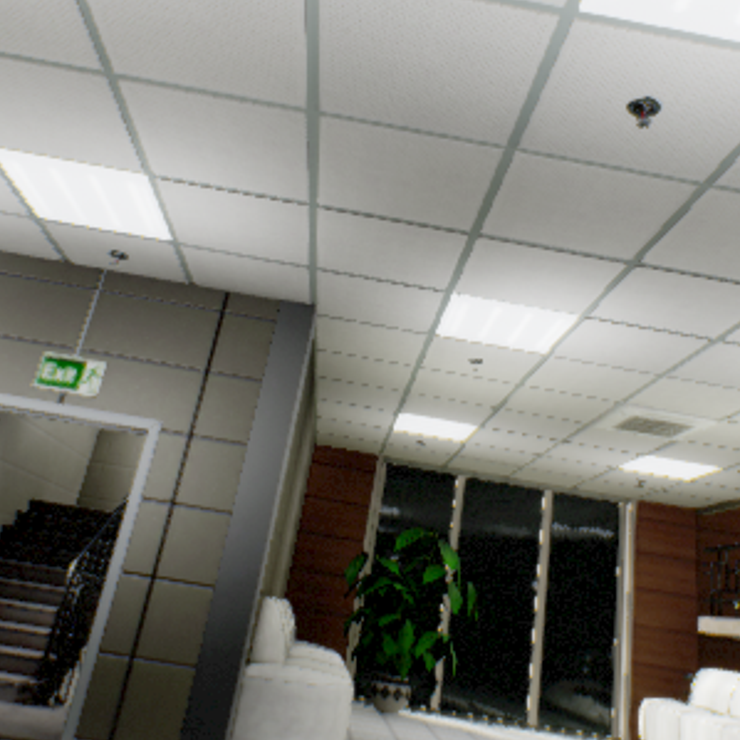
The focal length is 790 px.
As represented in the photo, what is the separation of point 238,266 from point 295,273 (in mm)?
435

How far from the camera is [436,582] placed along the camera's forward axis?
11.8m

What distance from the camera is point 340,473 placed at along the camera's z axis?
12.4 m

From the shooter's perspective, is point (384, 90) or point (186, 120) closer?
point (384, 90)

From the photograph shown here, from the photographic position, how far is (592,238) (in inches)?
179

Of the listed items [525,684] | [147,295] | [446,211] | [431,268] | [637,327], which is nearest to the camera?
[446,211]

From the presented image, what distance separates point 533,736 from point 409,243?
8061 millimetres

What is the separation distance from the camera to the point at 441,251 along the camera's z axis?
16.6 ft

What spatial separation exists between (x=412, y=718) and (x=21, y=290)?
721 cm

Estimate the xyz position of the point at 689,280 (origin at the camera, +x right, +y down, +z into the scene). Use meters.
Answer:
(2.02, -0.59, 4.88)

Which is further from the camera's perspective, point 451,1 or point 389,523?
point 389,523

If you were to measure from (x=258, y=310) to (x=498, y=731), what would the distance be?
7010 millimetres

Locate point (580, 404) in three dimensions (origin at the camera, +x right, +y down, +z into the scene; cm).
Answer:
(212, 29, 799)

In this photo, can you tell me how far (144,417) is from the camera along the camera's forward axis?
618cm

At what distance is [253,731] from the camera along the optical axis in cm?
606

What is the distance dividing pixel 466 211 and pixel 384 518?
27.9 feet

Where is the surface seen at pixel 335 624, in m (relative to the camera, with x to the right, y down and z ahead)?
(-0.45, 3.46, 11.84)

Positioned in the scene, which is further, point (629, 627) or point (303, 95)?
point (629, 627)

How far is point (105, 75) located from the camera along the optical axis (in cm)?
380

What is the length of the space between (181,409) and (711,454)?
6.06 m

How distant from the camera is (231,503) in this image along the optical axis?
19.9ft

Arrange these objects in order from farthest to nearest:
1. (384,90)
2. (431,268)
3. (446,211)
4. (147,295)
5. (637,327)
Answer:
(147,295), (637,327), (431,268), (446,211), (384,90)

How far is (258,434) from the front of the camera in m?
6.17
